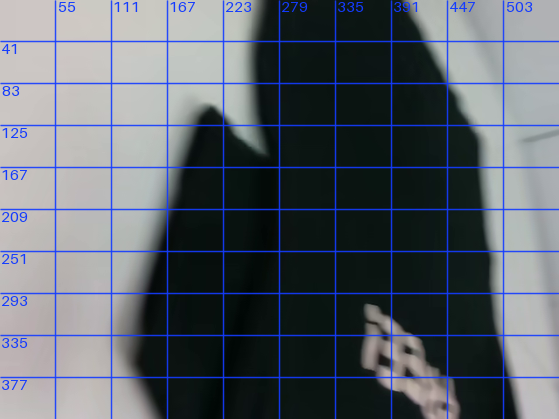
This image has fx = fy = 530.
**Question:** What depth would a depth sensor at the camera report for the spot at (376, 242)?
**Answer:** 44 centimetres

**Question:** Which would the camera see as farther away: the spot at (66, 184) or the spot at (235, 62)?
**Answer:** The spot at (235, 62)

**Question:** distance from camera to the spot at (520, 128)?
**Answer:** 119 centimetres

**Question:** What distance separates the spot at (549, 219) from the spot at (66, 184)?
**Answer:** 109 centimetres

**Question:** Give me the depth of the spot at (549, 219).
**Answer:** 109 centimetres

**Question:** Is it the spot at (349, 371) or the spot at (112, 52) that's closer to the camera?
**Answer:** The spot at (112, 52)

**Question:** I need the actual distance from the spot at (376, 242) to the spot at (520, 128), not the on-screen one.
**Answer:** 90 centimetres

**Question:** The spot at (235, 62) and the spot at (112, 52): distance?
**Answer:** 11 centimetres

